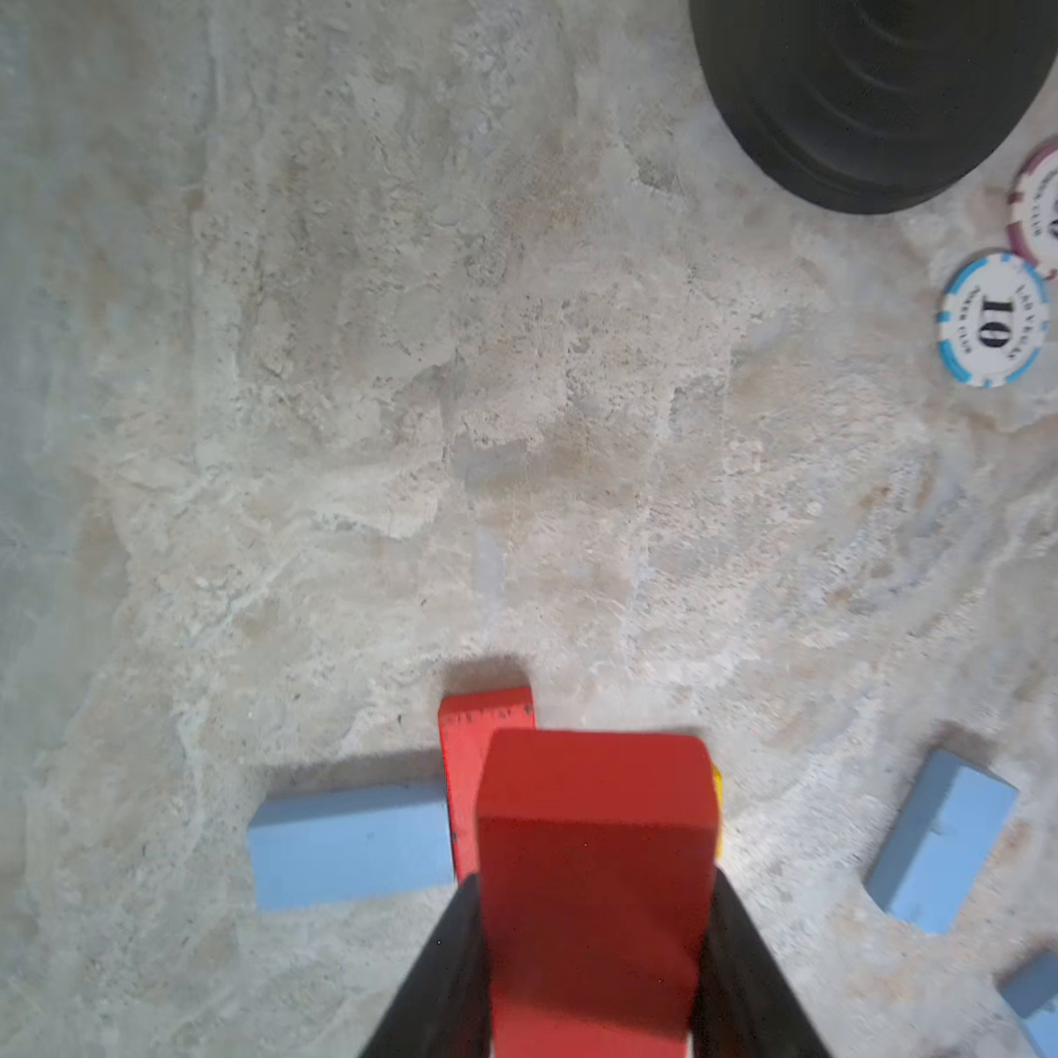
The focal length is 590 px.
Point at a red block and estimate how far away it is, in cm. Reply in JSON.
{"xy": [599, 813], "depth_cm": 7.1}
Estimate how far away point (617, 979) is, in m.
0.080
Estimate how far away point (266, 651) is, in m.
0.180
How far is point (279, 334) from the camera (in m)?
0.164
